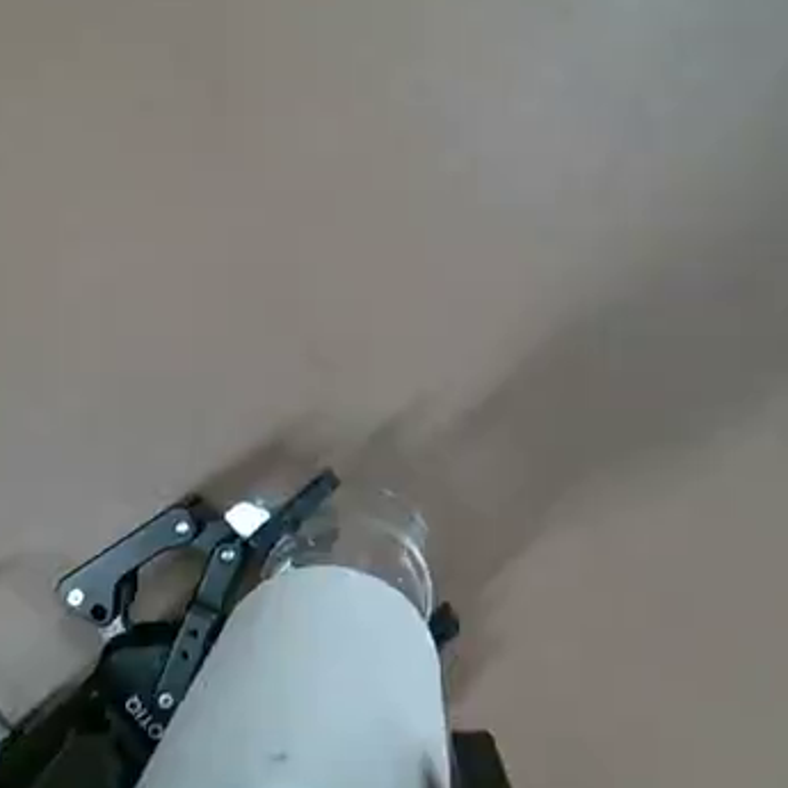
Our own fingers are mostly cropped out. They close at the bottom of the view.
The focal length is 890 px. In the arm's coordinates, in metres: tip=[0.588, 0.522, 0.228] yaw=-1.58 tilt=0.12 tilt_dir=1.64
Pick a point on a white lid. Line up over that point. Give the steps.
White lid: pixel (286, 786)
Going straight down, the gripper lands at: (285, 759)
Gap right in the picture ≈ 0.007 m
Gap up in the picture ≈ 0.014 m (measured parallel to the ground, though from here the point appears below the landing spot)
Picture right, in the arm's axes = (cos(yaw), sin(yaw)) = (cos(-1.58), sin(-1.58)) = (-0.009, -1.000)
Picture up, in the arm's axes = (-sin(yaw), cos(yaw)) = (1.000, -0.009)
Move = gap right * picture right + gap up * picture up = 0.007 * (-0.009, -1.000) + 0.014 * (1.000, -0.009) = (0.014, -0.007) m
Target = tip + move = (0.588, 0.522) + (0.014, -0.007) = (0.602, 0.515) m
Length of the move = sqrt(0.014^2 + (-0.007)^2) = 0.016 m
Already lined up (within 0.02 m)? 0.016 < 0.02, so yes
